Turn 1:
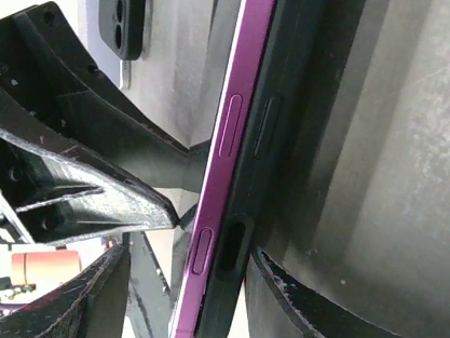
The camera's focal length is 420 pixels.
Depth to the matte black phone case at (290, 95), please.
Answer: 0.119 m
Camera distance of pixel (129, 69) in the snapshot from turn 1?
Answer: 0.337 m
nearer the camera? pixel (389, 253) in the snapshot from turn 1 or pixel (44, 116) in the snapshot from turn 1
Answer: pixel (389, 253) in the snapshot from turn 1
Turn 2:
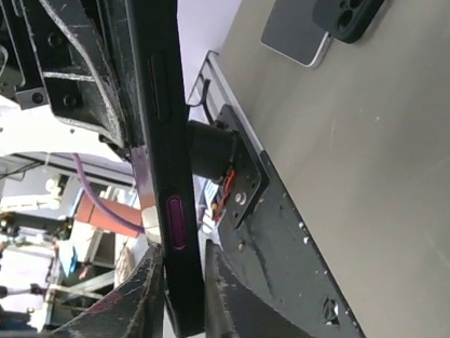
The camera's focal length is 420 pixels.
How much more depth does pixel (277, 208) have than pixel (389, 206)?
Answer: 0.123 m
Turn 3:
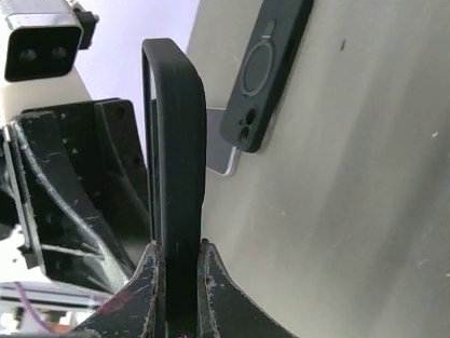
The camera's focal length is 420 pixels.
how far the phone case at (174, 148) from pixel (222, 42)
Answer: 0.479 m
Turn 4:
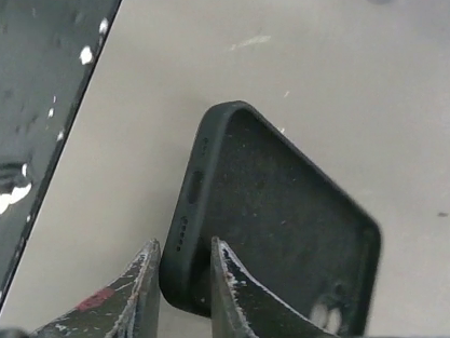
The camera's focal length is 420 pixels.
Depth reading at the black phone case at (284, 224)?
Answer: 0.198 m
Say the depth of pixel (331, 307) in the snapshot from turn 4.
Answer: 0.223 m
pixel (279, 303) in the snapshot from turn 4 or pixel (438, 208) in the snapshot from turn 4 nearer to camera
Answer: pixel (279, 303) in the snapshot from turn 4
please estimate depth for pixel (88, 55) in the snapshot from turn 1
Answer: 0.215 m
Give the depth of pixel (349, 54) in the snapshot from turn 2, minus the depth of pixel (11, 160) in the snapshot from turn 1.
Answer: 0.169 m
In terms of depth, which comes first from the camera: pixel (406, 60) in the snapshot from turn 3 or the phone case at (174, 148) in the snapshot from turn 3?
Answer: the phone case at (174, 148) in the snapshot from turn 3
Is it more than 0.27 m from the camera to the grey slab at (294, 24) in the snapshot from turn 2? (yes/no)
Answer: yes
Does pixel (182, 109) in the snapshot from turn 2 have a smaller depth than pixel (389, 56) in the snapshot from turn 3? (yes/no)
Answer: yes
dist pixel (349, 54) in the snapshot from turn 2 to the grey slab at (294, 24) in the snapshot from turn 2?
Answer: 0.113 m
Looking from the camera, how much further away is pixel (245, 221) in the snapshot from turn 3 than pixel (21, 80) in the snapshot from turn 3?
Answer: 0.163 m
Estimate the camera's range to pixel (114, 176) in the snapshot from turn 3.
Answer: 0.249 m
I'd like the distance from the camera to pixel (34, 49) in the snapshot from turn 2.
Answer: 0.201 m
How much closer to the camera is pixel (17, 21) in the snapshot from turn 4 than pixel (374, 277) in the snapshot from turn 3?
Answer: 0.070 m
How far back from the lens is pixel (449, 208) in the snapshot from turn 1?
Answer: 0.092 m
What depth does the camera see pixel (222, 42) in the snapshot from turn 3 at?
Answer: 0.560 m
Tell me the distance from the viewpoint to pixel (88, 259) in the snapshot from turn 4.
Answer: 0.175 m
